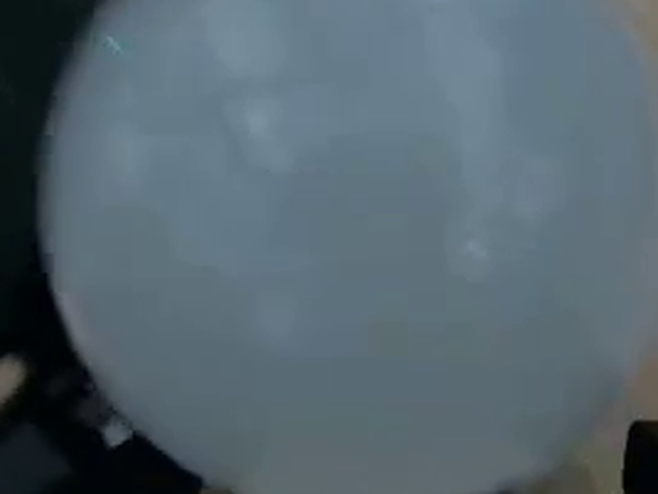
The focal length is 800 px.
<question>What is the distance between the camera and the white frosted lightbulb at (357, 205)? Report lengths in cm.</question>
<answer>6.6 cm</answer>
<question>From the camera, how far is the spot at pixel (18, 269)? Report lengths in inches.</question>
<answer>3.8 in</answer>
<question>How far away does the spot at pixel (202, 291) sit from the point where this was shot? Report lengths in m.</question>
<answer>0.068 m</answer>
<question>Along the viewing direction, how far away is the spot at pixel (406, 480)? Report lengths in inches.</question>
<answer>2.8 in</answer>
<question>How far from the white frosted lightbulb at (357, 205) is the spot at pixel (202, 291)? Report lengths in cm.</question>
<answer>1.5 cm</answer>
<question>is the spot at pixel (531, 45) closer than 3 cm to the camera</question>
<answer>no</answer>
